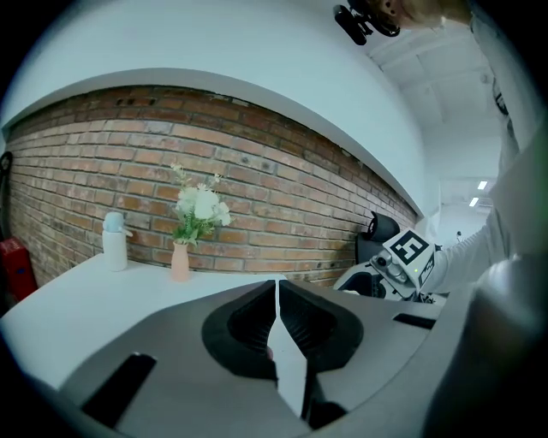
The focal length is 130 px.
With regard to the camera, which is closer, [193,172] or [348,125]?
[193,172]

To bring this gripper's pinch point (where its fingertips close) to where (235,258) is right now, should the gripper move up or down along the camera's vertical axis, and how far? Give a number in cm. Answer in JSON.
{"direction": "down", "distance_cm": 10.7}

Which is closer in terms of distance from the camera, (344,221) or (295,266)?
(295,266)

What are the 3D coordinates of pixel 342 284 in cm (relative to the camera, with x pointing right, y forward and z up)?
(12.9, 21.2, -12.6)

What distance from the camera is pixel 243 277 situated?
0.474 metres

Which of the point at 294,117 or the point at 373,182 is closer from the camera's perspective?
the point at 294,117

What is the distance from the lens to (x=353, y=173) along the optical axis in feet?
2.256

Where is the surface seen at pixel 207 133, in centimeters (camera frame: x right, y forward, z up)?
(-24.3, 39.2, 31.1)

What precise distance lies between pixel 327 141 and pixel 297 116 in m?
0.238

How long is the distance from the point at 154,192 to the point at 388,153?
123.7 centimetres

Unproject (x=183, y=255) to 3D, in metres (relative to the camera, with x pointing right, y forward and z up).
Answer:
(-0.281, 0.346, -0.116)

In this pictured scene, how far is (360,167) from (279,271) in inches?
31.05

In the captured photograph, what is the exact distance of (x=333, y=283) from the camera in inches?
28.40

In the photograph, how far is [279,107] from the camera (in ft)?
1.324

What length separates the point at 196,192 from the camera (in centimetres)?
30.8

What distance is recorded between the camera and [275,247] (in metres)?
0.541

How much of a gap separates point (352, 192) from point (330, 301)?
79.6cm

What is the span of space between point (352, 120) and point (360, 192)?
44.0 centimetres

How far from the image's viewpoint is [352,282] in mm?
215

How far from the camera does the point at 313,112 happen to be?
39.6cm

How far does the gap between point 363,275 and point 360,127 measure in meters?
0.696

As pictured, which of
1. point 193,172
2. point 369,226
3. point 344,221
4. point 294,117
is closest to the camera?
point 193,172

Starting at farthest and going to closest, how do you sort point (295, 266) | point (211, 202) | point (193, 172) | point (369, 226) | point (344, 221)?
point (369, 226), point (344, 221), point (295, 266), point (193, 172), point (211, 202)

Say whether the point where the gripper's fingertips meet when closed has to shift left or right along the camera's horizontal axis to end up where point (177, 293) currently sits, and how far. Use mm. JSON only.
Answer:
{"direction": "left", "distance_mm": 281}

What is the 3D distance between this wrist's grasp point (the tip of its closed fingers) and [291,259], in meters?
0.496

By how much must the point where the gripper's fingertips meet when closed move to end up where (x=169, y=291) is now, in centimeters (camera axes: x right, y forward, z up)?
(-30.8, 16.9, -15.6)

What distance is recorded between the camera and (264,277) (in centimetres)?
50.8
